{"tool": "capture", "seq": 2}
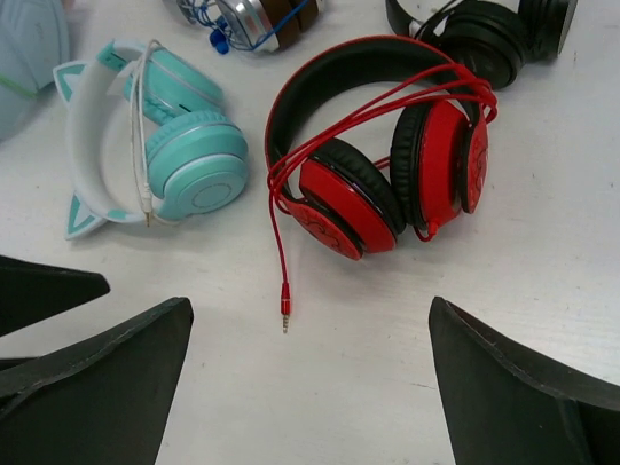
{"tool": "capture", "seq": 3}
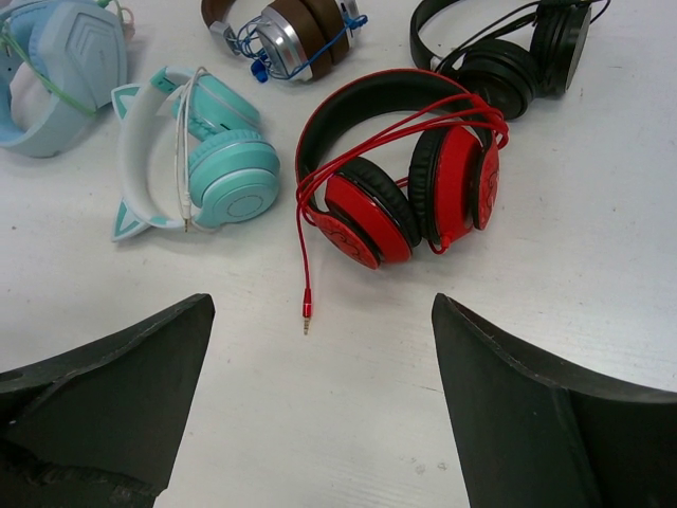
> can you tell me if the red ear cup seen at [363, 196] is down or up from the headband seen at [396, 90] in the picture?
down
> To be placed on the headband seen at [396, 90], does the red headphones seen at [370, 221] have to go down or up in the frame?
up
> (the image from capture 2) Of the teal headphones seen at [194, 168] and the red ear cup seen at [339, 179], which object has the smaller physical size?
the red ear cup
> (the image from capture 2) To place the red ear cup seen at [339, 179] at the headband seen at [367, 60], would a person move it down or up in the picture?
up
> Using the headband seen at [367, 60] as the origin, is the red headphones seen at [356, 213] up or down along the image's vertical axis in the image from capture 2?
down
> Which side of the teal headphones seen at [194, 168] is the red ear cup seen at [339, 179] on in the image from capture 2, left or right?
right
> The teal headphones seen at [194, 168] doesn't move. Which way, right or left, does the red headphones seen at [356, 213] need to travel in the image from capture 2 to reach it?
left
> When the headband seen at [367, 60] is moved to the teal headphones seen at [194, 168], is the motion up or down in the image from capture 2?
down
